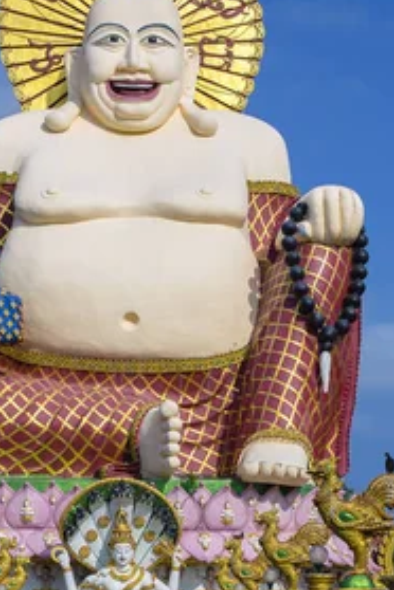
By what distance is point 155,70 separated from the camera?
2743 cm

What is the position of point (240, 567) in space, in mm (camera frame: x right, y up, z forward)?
(479, -2998, 20276)

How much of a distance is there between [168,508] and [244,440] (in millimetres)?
1802

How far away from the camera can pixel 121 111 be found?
2745 centimetres

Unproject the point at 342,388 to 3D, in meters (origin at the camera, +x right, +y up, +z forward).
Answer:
(2.12, -1.36, 27.14)

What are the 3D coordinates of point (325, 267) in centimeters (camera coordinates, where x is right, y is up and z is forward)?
(180, 39, 2629)

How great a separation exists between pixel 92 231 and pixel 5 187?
183 cm

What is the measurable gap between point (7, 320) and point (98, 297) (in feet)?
4.36

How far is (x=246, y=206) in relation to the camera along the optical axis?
2722cm

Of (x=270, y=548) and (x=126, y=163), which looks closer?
(x=270, y=548)

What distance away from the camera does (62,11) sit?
2955 centimetres

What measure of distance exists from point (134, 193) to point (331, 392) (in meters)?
4.03

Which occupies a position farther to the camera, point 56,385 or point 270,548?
point 56,385

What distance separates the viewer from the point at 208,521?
2507 cm

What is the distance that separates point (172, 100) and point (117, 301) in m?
3.46

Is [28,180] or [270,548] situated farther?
[28,180]

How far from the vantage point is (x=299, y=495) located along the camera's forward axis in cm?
2550

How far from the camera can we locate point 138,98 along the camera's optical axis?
90.2 ft

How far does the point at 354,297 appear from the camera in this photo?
26.5 m

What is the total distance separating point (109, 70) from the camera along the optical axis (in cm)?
2743

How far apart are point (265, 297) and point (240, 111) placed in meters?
4.39
